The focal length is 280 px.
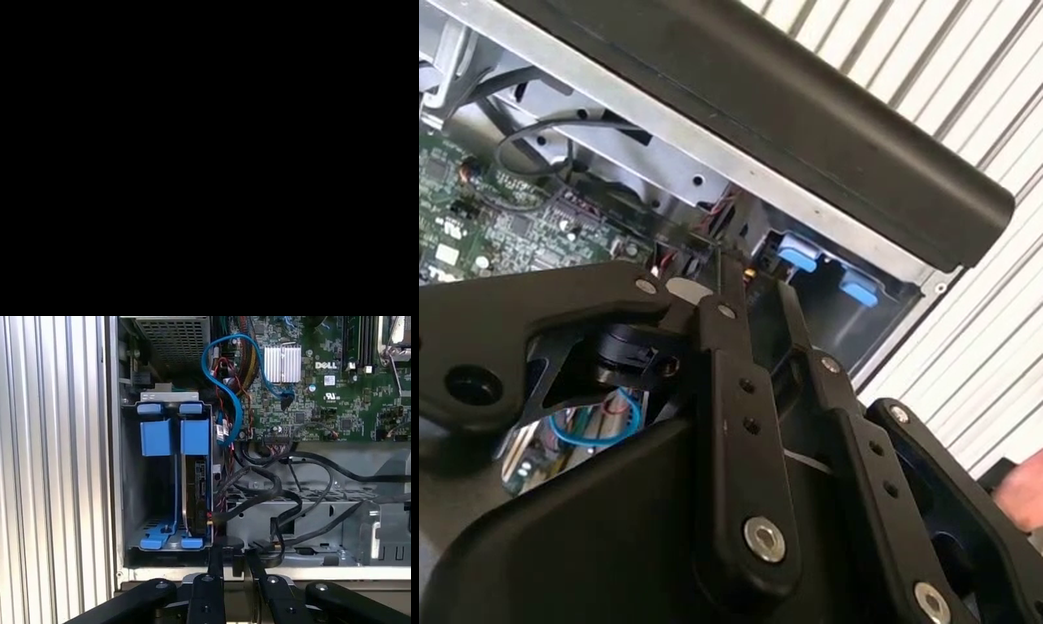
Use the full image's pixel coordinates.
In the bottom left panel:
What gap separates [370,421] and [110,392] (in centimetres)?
30.9

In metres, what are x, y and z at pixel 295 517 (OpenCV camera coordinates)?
(0.088, 0.047, 0.269)

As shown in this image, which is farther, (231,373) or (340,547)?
(231,373)

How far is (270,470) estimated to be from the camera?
1.168 ft

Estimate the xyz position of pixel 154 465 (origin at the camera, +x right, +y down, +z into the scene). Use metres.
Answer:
(-0.060, -0.005, 0.332)

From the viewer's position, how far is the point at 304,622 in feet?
0.253

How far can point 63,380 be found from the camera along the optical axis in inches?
14.46

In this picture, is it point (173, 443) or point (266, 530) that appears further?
point (266, 530)

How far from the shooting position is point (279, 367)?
334 mm

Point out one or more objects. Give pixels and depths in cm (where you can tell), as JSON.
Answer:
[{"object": "blue wire", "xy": [229, 388]}, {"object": "disk", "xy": [197, 488], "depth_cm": 22.0}]

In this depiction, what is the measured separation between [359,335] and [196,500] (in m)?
0.275

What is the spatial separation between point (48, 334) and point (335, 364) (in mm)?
365

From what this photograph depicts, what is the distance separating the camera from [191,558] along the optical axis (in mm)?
214

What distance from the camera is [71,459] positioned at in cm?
37.2

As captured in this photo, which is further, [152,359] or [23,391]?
[23,391]

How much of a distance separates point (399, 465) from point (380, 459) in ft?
0.285

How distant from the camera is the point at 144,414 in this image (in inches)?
8.41

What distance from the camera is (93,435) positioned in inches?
14.63
